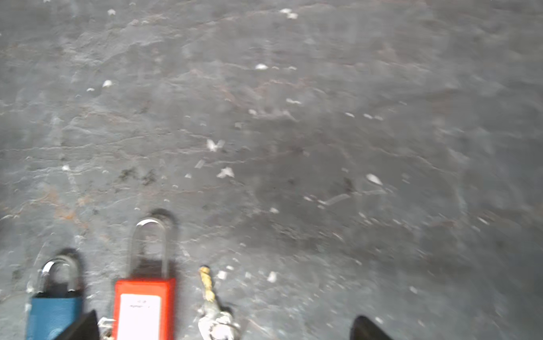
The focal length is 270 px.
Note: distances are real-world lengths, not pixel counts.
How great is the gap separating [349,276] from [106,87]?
9.66 inches

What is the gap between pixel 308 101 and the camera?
0.750 ft

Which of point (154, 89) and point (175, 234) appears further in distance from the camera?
point (154, 89)

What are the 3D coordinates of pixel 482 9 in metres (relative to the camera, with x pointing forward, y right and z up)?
(0.254, 0.166, 0.121)

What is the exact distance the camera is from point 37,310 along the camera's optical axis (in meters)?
0.168

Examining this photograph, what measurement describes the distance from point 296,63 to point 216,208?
0.432 feet

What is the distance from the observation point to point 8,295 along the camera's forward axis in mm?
179

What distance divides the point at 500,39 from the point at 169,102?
0.883 feet

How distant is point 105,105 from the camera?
0.709 ft

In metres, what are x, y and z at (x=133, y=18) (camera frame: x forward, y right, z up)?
(0.235, -0.129, 0.133)

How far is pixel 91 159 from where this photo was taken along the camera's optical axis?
206mm

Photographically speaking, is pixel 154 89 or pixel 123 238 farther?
pixel 154 89

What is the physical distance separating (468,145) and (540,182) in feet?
0.163

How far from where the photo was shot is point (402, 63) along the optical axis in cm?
24.0

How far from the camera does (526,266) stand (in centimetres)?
21.4

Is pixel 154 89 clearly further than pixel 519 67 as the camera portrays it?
No

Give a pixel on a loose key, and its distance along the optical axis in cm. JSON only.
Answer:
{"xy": [216, 329], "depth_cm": 18.8}

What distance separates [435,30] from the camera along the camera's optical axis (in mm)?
248
